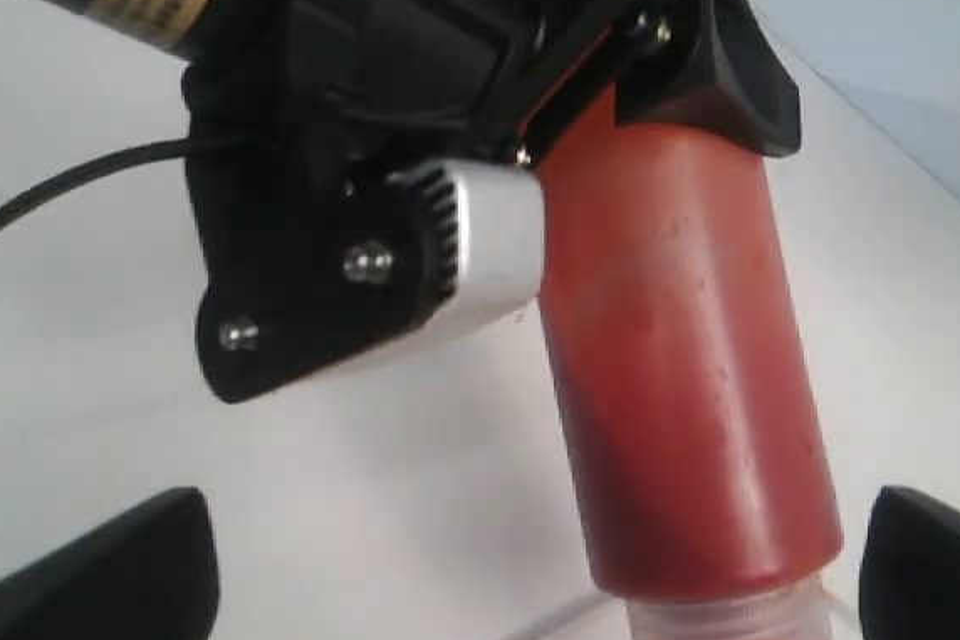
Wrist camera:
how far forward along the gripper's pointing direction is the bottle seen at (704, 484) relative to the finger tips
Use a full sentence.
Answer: Along where the gripper points, the separation between its tips and the bottle seen at (704, 484) is 3.4 centimeters.
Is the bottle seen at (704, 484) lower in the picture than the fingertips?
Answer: Nope.
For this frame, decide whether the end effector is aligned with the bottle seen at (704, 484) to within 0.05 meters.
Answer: Yep.
